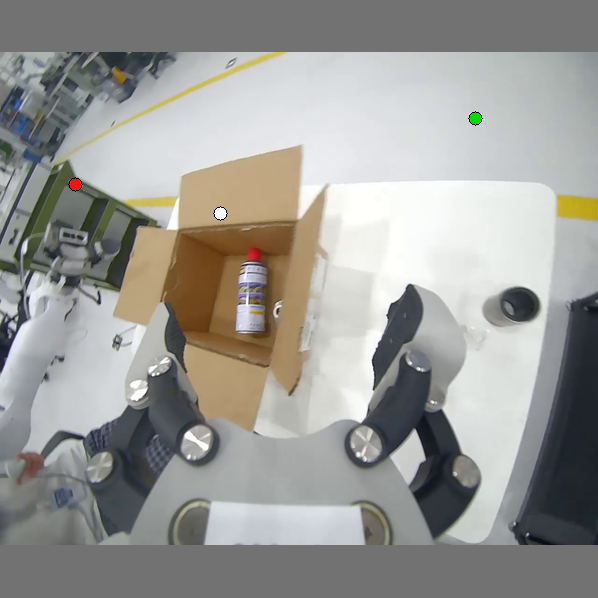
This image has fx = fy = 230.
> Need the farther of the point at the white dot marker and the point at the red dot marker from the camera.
point at the red dot marker
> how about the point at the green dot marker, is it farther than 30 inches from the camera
yep
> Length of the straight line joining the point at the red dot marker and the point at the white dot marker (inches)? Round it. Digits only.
67
